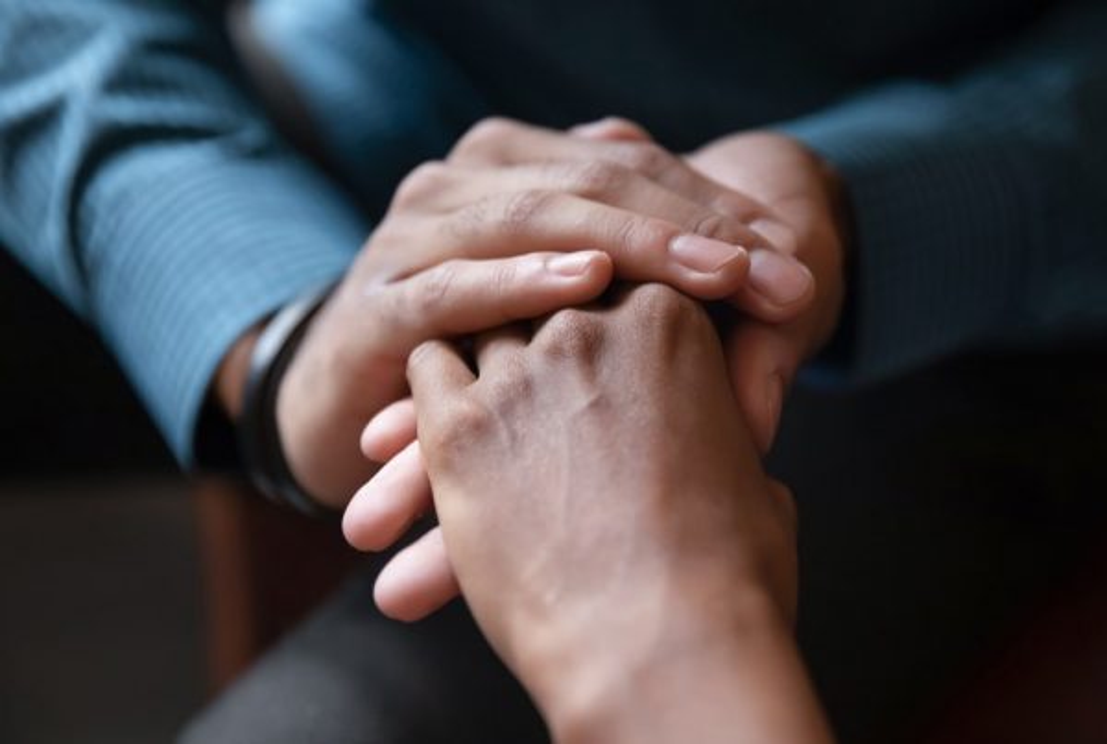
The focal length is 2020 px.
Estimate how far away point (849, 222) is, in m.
0.577
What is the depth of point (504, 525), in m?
0.467
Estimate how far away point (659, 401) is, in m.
0.480
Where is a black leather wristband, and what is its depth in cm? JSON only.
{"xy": [266, 407], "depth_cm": 57.4}
